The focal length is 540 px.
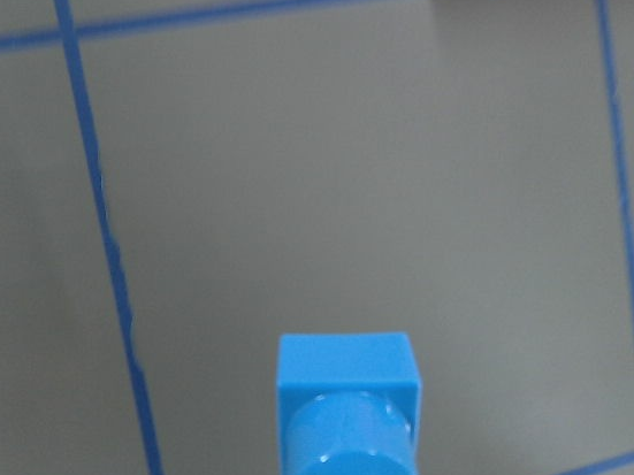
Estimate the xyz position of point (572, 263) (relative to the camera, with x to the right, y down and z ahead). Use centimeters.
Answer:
(20.7, 2.1, 43.9)

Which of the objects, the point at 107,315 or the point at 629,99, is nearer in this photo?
the point at 107,315

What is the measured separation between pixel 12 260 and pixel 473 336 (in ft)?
1.126

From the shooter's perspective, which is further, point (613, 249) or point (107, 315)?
point (613, 249)

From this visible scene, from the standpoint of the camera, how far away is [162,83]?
14.56 inches

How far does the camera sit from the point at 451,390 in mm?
426

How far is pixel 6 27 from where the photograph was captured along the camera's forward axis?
348 mm

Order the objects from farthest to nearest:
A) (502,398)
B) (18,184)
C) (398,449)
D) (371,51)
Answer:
(502,398) → (371,51) → (18,184) → (398,449)

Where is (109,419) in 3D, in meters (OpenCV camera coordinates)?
(-0.147, 0.129, 0.378)

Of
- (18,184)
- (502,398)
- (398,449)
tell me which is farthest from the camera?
(502,398)

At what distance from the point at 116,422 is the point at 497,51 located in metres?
0.396

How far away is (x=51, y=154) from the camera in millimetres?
359

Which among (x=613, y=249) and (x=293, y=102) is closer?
(x=293, y=102)

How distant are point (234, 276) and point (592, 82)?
32.3cm

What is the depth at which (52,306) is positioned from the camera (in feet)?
1.201

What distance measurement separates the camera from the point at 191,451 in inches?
15.37

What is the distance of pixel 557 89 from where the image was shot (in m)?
0.427

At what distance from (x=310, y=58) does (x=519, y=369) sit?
0.294 meters

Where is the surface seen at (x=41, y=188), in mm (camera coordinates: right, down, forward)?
(-187, -34, 360)

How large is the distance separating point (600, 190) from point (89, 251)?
1.305 feet

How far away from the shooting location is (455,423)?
0.429m

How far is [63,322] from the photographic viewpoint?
0.368 m

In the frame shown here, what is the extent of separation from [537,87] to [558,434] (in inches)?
11.09
